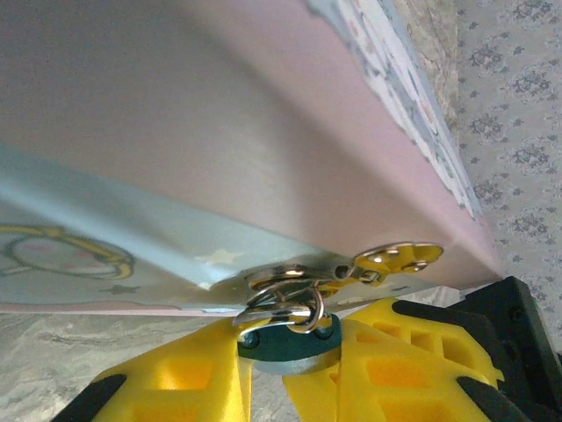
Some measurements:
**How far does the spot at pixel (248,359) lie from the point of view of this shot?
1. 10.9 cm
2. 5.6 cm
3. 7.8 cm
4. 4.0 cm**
3

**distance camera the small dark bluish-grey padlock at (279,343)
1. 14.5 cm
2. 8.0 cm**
2

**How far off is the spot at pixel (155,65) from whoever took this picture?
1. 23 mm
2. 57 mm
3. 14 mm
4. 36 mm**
4

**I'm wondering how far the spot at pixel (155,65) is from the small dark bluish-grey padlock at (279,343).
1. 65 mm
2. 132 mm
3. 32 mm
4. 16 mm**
1

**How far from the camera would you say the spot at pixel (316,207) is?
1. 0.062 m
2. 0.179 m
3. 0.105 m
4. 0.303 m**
1

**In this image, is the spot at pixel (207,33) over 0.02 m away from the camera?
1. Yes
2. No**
1

